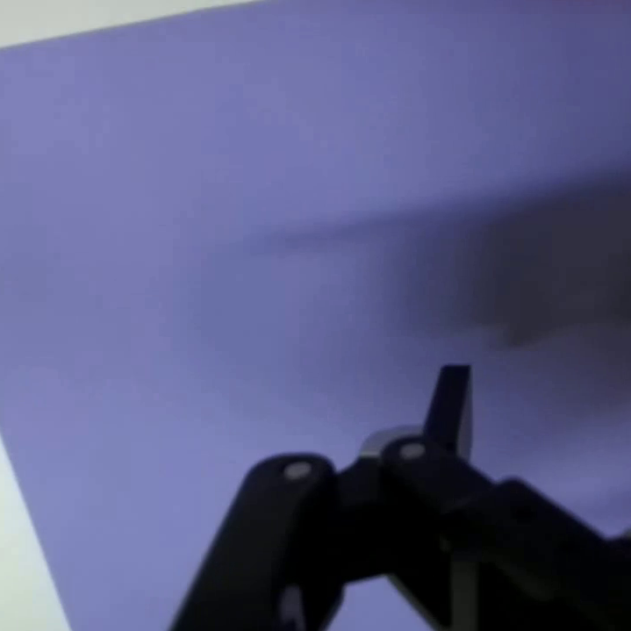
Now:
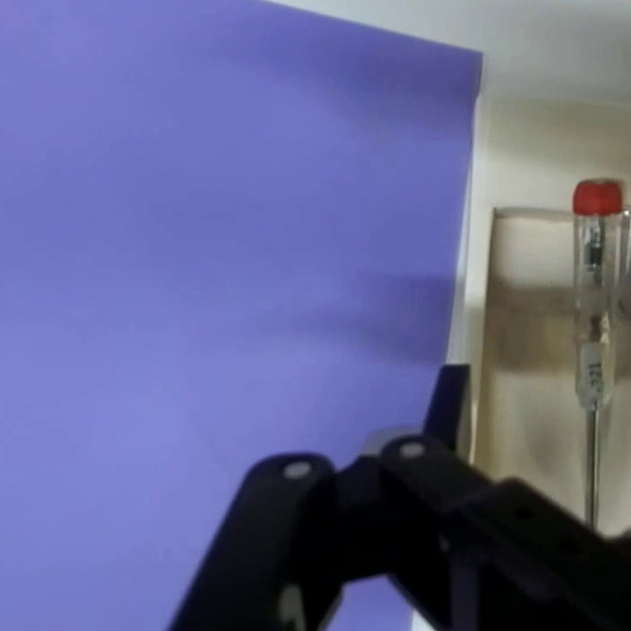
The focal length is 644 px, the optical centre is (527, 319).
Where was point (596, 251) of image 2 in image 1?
moved
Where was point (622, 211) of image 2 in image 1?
moved
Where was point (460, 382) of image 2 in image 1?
on the gripper
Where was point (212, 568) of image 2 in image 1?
on the gripper
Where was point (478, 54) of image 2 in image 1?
out of view
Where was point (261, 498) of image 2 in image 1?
on the gripper
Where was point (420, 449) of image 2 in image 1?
on the gripper
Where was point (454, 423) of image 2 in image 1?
on the gripper
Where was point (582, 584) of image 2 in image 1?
on the gripper
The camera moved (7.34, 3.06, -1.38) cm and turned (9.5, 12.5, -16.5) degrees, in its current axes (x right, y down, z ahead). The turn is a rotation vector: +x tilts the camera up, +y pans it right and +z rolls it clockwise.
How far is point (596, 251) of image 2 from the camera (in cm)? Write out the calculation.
Same point in image 1: it moved, so can't triangulate
Depth by eye ≈ 21.5 cm
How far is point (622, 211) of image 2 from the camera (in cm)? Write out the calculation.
Same point in image 1: it moved, so can't triangulate
Depth by eye ≈ 21.2 cm
